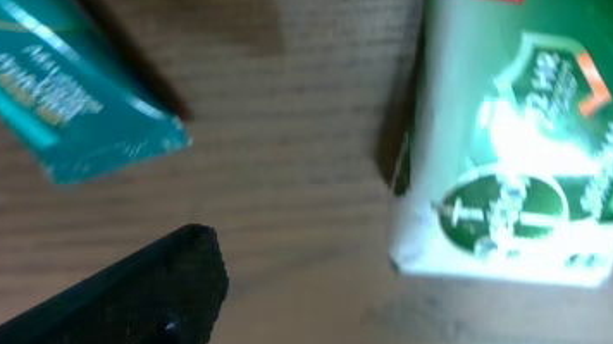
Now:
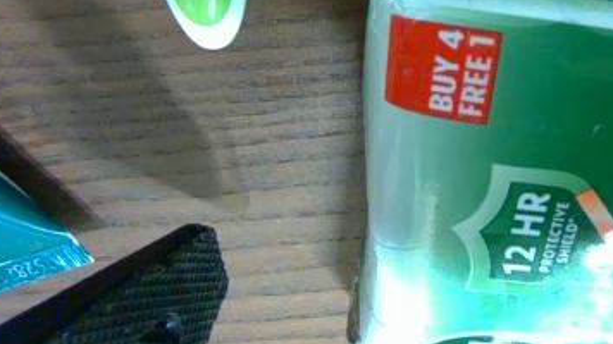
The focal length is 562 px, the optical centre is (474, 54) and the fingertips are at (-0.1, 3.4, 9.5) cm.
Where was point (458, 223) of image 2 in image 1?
[496, 76]
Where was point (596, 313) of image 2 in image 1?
[586, 151]
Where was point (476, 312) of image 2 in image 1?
[502, 149]
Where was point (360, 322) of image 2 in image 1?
[412, 171]
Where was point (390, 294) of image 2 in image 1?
[441, 137]
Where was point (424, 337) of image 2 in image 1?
[463, 172]
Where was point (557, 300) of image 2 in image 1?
[559, 139]
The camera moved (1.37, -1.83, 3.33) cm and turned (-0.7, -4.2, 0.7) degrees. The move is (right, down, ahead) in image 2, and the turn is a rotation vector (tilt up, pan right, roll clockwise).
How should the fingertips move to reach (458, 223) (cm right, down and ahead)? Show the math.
In image 1: (496, 76)
Lens distortion: small
Without the rotation = (496, 76) rotated by (0.7, 4.2, -0.7) degrees = (538, 69)
Shift in y = 69 - 223 = -154 px
Pixels from centre = 69 - 54 = 15 px
Depth = (focal length * move down - pixels from centre * move ahead) / shift = (562 * (-1.83) - 15 * 3.33) / (-154) = (-1028.46 - 49.95) / (-154) = -1078.41 / (-154) = 7.0 cm
Right of the camera = (x - centre x) * depth / focal length = (458 - 474) * 7.0 / 562 = -0.2 cm
Down from the camera = (y - centre y) * depth / focal length = (223 - 54) * 7.0 / 562 = 2.1 cm
From the fingertips = (right, down, depth) - fingertips = (-0.2, 2.1, 7.0) - (-0.1, 3.4, 9.5) = (-0.1, -1.3, -2.5) cm
Between the fingers? no
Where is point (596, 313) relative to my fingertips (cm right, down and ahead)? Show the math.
In image 1: (586, 151)
Lens distortion: small
Without the rotation = (586, 151) rotated by (0.7, 4.2, -0.7) degrees = (630, 144)
Shift in y = 144 - 313 = -169 px
Pixels from centre = 144 - 54 = 90 px
Depth = (focal length * move down - pixels from centre * move ahead) / shift = (562 * (-1.83) - 90 * 3.33) / (-169) = (-1028.46 - 299.7) / (-169) = -1328.16 / (-169) = 7.9 cm
Right of the camera = (x - centre x) * depth / focal length = (596 - 474) * 7.9 / 562 = 1.7 cm
Down from the camera = (y - centre y) * depth / focal length = (313 - 54) * 7.9 / 562 = 3.6 cm
From the fingertips = (right, down, depth) - fingertips = (1.7, 3.6, 7.9) - (-0.1, 3.4, 9.5) = (1.8, 0.2, -1.6) cm
Between the fingers? yes
